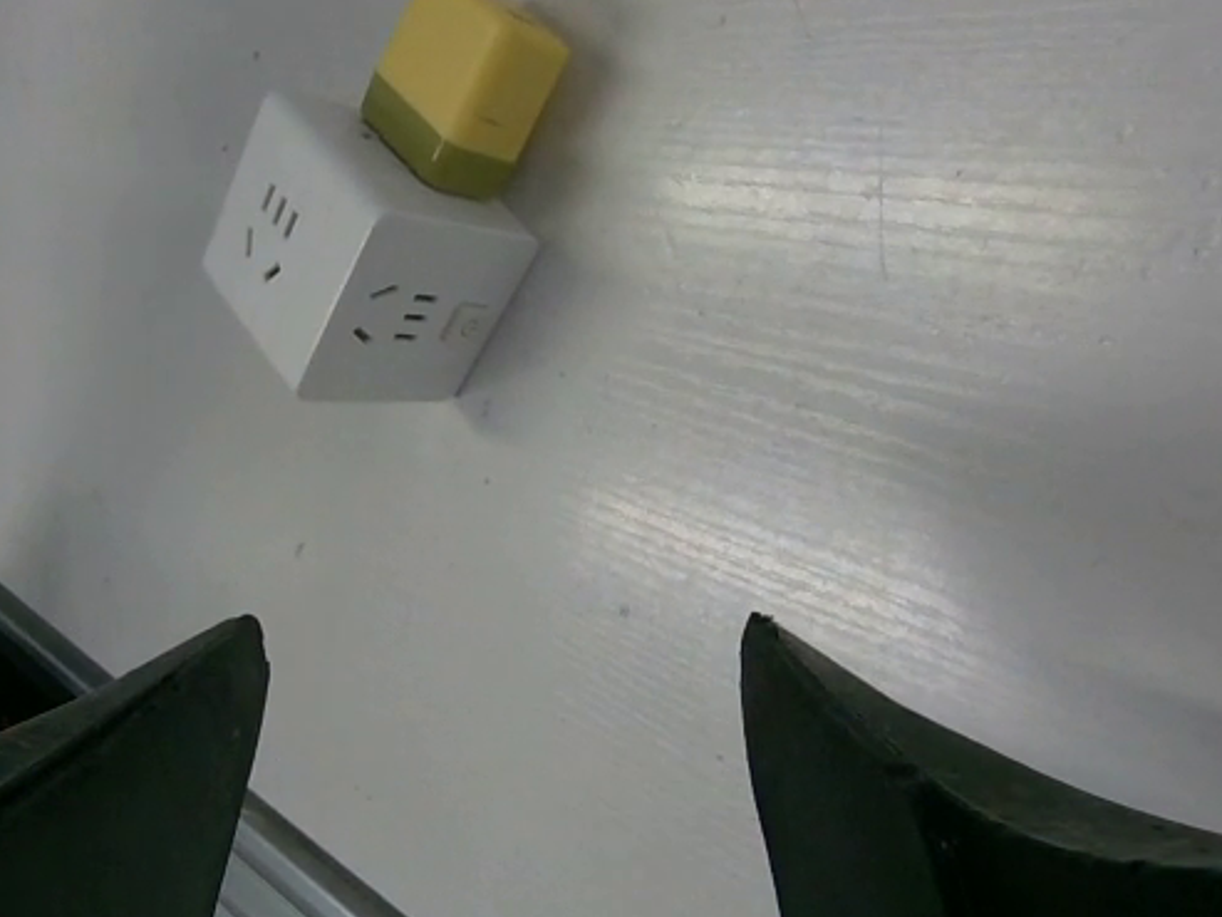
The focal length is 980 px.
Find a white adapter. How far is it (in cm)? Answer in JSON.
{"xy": [373, 281], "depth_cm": 24.2}
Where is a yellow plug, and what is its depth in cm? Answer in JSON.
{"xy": [459, 87], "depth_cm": 23.9}
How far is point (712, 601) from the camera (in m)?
0.244
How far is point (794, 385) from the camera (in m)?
0.224
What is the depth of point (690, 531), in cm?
24.7
